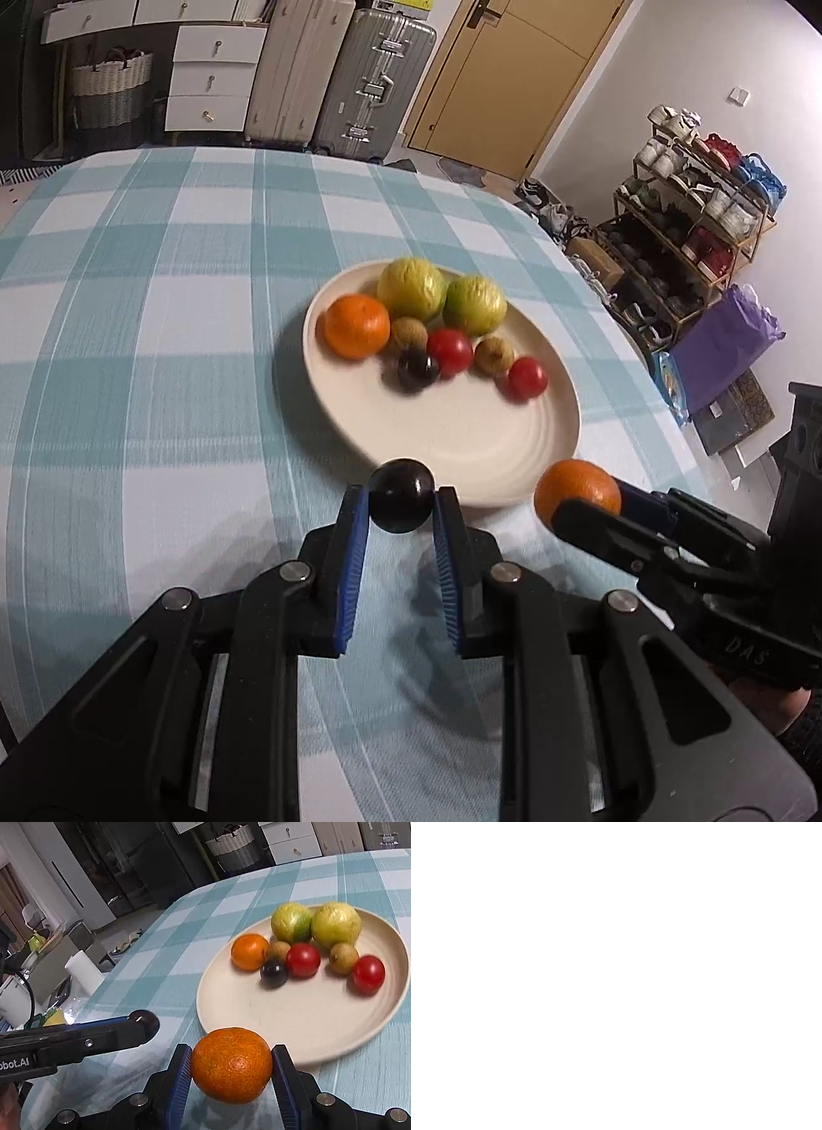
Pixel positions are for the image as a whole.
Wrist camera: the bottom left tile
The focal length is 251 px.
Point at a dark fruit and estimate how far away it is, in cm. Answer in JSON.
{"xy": [148, 1021], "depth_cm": 17.0}
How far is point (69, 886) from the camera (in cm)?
252.4
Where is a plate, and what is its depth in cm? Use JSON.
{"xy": [300, 1031], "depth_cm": 19.0}
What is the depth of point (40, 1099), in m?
0.28
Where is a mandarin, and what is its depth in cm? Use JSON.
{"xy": [232, 1065], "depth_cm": 10.2}
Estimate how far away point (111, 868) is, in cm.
219.1
